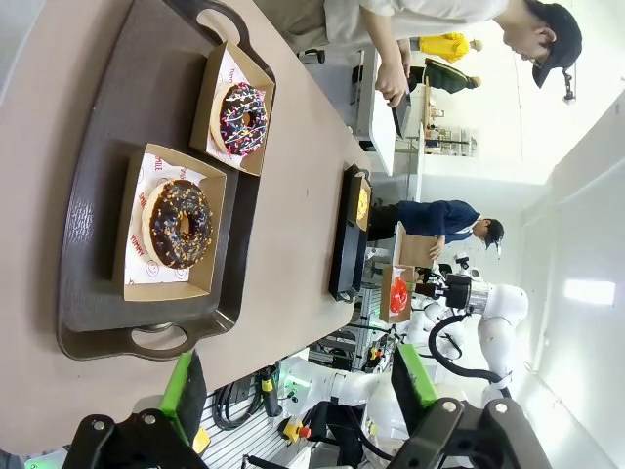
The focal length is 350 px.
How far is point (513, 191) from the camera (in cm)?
397.9
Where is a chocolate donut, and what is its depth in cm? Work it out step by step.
Pixel: (177, 212)
Opposite edges: (176, 180), (176, 268)
Size in the image = 268 - 180 = 88 px
Physical size ≈ 8.9 cm
Depth = focal length * physical size / size in the image = 350 * 8.9 / 88 = 35.4 cm
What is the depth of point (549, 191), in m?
3.581
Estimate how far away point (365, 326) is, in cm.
267.0
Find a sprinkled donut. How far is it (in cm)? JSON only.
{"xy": [239, 122], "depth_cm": 41.6}
